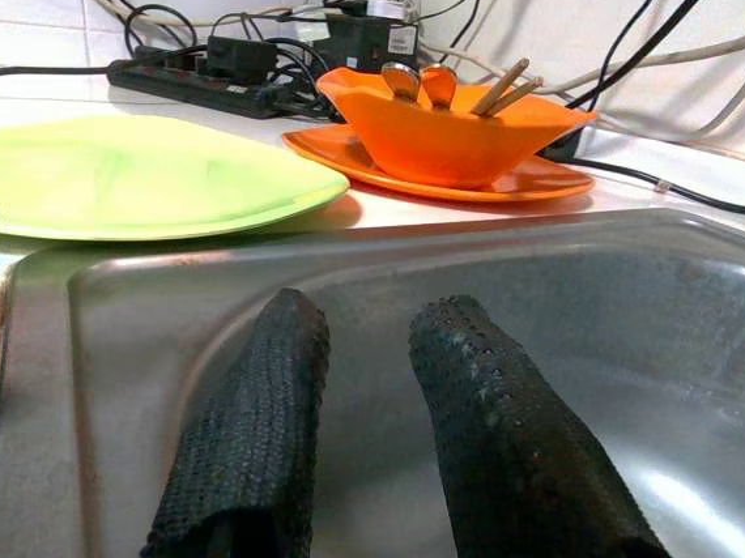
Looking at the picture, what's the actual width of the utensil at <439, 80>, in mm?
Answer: 18 millimetres
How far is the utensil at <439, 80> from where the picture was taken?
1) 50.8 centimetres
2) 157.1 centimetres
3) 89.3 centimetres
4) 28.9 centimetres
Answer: 4
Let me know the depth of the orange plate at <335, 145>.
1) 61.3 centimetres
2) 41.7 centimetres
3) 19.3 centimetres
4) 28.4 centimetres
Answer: 2
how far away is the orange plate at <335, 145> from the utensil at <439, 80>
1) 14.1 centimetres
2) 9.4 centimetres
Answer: 1
